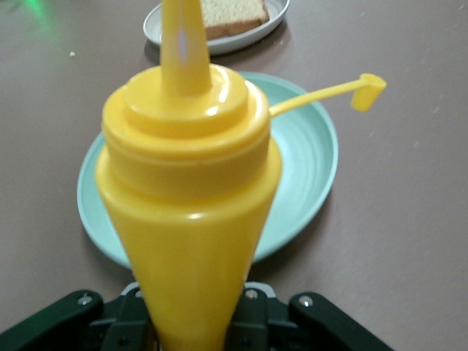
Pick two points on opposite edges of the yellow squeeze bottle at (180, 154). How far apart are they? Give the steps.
True span ≈ 3.5 cm
Endpoints: (102, 128), (276, 186)
Span in pixels = √((276 − 102)² + (186 − 128)²) = 183 px
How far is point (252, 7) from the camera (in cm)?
40.2
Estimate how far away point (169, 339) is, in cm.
9.0
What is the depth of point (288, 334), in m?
0.10
